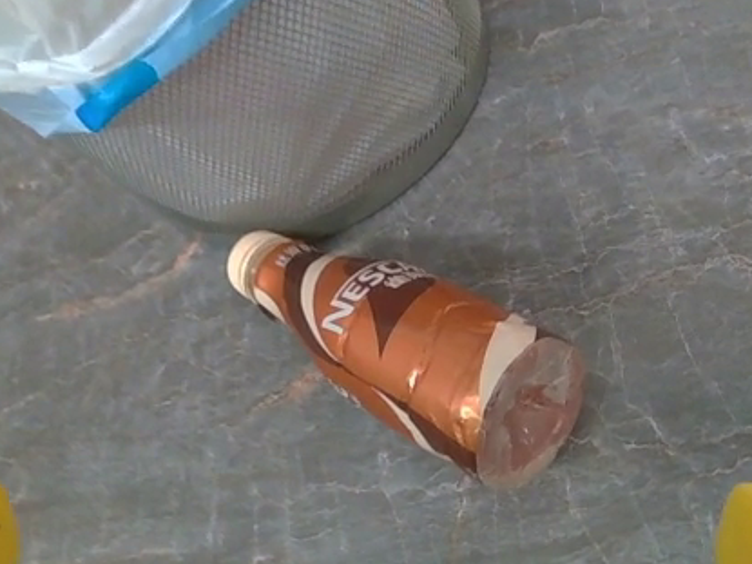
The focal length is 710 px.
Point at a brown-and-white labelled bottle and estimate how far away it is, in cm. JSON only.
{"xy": [412, 356], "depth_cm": 22.3}
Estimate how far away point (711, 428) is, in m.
0.24
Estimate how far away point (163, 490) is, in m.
0.31
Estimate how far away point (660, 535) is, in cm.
22.6
